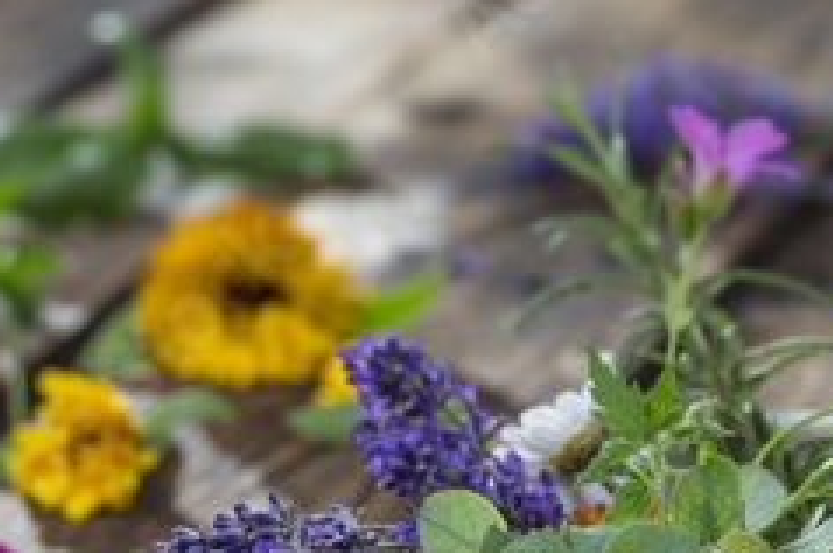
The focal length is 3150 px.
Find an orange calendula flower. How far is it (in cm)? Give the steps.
Position in the image: (246, 302)
Endpoints: (141, 285), (355, 320)
Size in the image = √((355 - 141)² + (320 - 285)²) = 217 px
Physical size ≈ 5.2 cm
Distance from the camera = focal length × physical size / size in the image = 3150 × 5.2 / 217 = 75.5 cm
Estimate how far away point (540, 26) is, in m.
1.000
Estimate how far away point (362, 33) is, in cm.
102.0
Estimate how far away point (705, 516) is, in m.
0.511
